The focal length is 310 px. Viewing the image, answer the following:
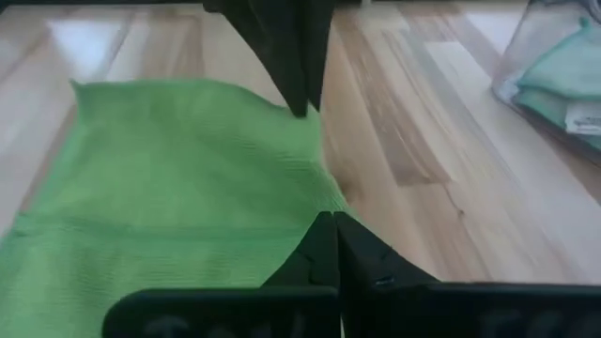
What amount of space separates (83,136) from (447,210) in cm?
25.8

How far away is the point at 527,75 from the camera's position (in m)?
0.258

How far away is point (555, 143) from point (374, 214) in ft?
0.567

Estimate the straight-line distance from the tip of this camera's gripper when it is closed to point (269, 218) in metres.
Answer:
0.079

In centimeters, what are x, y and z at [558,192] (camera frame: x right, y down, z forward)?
(17.9, 1.6, 20.9)

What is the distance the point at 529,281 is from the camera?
168mm

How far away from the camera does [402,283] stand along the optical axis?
0.059 meters

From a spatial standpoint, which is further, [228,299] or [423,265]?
[423,265]

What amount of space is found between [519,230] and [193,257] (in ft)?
0.648

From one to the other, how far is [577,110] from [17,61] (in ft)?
1.577

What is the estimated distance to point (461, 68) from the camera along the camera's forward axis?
305 mm

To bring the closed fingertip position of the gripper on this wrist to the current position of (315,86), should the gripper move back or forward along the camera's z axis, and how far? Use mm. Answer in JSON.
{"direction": "forward", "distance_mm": 42}

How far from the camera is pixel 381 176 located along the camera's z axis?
21.2 cm

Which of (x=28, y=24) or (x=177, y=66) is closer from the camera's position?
(x=177, y=66)

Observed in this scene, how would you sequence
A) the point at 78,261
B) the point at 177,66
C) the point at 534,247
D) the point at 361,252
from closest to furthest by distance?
the point at 361,252
the point at 78,261
the point at 534,247
the point at 177,66

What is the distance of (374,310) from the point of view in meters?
0.061

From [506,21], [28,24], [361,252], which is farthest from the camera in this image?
[506,21]

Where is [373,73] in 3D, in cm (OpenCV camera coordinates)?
(7.0, -9.3, 29.2)

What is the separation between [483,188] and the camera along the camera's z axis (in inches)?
8.23

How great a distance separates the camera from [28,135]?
0.222 m

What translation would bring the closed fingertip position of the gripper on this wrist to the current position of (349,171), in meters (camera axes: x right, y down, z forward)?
(0.024, -0.018, 0.105)

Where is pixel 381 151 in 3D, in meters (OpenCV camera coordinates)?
(0.061, -0.014, 0.227)

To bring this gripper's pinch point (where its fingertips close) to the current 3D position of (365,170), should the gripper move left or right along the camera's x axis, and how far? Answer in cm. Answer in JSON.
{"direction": "right", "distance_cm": 3.6}

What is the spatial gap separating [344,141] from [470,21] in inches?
10.98

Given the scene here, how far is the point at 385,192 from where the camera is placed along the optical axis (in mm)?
203

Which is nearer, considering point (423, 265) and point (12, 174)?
point (423, 265)

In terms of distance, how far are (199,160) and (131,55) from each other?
16.9cm
